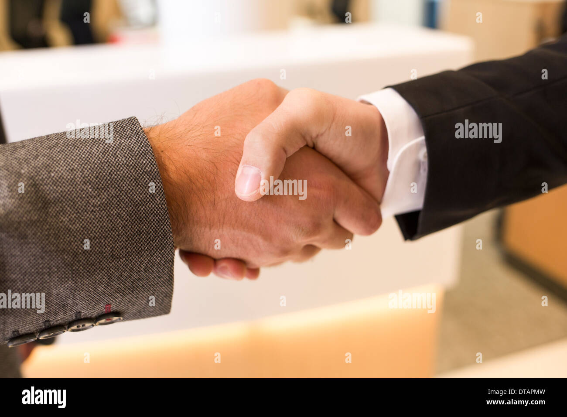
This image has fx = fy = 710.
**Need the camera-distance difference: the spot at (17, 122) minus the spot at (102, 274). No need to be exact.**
10 centimetres

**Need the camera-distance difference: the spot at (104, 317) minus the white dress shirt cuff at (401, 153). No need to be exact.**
-6 centimetres

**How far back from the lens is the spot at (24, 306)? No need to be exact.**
33 centimetres

